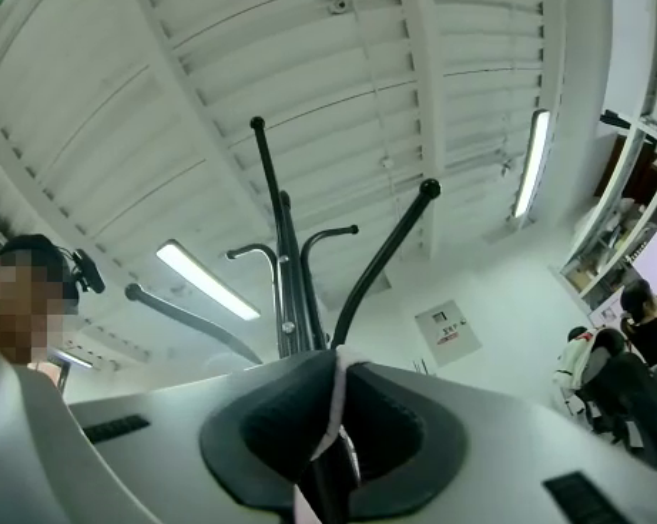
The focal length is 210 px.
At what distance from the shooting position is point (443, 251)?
8.104ft

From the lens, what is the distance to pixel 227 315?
8.550 feet

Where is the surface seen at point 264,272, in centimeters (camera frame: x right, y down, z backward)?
(-66.9, 11.3, -220.2)

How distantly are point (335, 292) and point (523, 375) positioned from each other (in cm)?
223.5

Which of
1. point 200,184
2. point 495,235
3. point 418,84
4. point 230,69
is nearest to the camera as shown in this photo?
point 230,69

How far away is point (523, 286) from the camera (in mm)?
1915

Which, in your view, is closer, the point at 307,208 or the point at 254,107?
the point at 254,107

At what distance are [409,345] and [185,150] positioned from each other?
2.56 m

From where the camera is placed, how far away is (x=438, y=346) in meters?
1.80

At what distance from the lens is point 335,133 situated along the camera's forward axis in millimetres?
1348

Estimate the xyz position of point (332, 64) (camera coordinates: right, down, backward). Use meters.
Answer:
(0.009, -1.199, -1.016)

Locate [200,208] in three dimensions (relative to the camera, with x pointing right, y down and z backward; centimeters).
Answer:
(-102.2, -41.5, -154.9)

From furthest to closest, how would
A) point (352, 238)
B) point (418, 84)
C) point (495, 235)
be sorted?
point (495, 235)
point (352, 238)
point (418, 84)

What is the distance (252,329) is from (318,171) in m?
2.37

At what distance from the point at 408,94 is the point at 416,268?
182.2cm

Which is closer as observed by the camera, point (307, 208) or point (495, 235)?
point (307, 208)

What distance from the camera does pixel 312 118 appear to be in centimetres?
124.9

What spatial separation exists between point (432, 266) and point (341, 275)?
1.09m

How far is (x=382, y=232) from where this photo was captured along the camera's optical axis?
2.16 metres

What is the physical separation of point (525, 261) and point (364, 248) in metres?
2.11

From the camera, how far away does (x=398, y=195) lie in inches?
72.42

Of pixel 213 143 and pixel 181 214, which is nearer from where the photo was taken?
pixel 213 143

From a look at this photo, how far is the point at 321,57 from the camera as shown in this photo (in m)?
0.97
